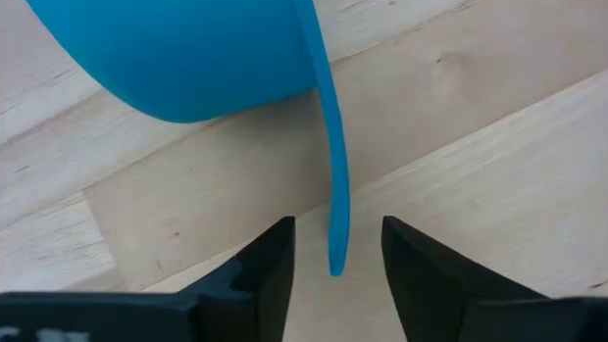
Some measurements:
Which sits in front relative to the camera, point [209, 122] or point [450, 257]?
point [450, 257]

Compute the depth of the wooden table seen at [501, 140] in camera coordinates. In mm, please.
122

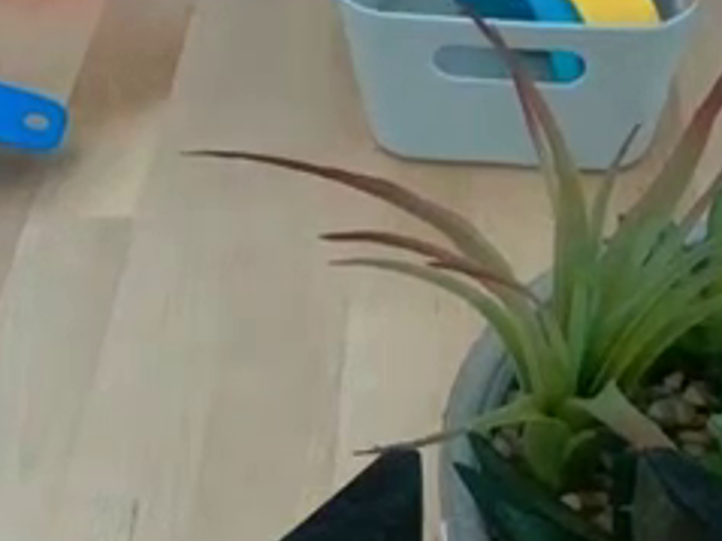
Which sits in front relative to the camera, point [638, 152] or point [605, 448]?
point [605, 448]

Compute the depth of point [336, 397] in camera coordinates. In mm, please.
358

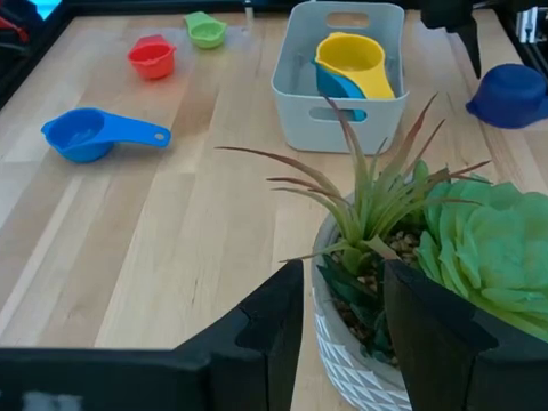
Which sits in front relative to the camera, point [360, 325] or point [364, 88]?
point [360, 325]

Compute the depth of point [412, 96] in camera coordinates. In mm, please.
471

